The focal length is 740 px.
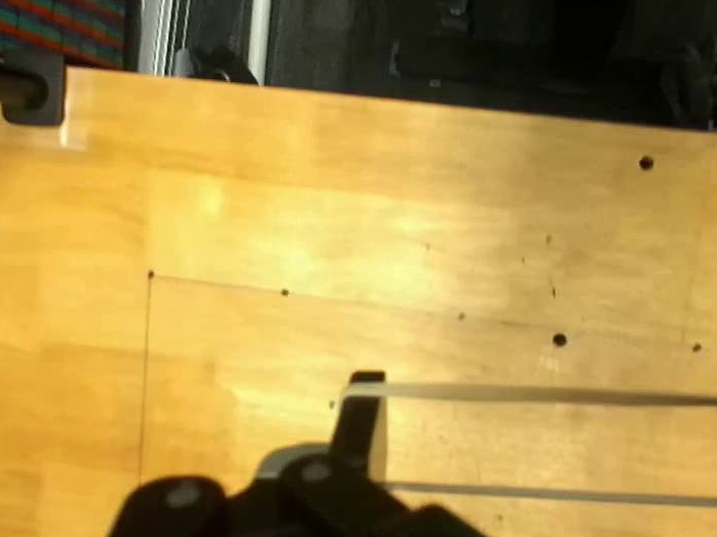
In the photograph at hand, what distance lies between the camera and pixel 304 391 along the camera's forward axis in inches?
21.46

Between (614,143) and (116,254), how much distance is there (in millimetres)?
367

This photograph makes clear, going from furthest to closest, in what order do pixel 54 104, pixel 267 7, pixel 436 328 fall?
1. pixel 267 7
2. pixel 54 104
3. pixel 436 328

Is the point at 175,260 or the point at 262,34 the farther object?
the point at 262,34

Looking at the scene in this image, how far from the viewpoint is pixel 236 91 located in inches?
21.44

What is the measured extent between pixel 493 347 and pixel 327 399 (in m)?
0.127

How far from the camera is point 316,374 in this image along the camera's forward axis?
1.780 ft

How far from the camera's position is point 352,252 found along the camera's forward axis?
1.739ft

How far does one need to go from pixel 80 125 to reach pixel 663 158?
0.416 meters

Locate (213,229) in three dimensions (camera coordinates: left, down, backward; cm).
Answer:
(10.3, -2.8, -55.6)

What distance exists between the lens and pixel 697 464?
1.572ft

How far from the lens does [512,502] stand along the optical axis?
1.674 ft

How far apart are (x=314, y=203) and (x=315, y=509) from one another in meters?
0.436

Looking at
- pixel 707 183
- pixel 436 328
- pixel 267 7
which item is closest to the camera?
pixel 707 183

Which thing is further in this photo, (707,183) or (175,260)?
(175,260)

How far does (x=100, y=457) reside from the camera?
59.2cm

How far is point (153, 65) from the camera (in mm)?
1522

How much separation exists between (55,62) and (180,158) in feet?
0.376

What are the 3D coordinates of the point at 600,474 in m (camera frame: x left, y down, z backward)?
(-0.167, 0.143, -0.495)

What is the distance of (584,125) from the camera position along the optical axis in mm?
485

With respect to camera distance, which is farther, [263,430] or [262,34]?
[262,34]

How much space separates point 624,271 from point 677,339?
0.059 m

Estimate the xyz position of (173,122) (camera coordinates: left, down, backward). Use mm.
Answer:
(131, -105, -557)
